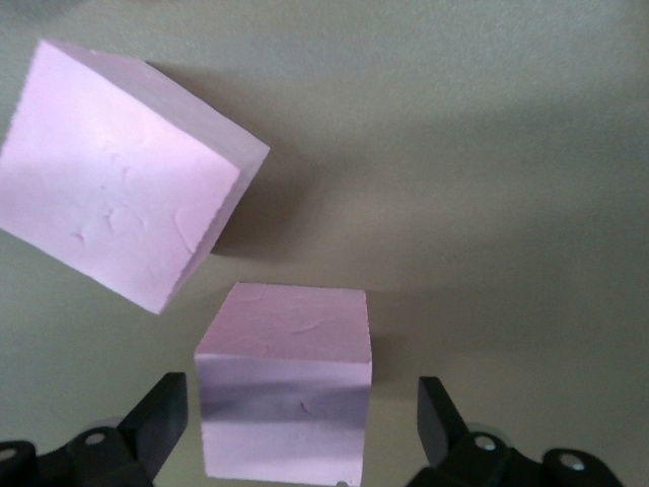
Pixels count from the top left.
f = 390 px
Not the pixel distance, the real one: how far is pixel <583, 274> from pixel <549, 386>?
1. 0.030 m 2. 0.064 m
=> 2
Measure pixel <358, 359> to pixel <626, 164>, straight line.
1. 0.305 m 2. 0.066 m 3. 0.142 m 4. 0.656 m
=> 3
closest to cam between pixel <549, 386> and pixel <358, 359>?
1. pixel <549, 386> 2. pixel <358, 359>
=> 2
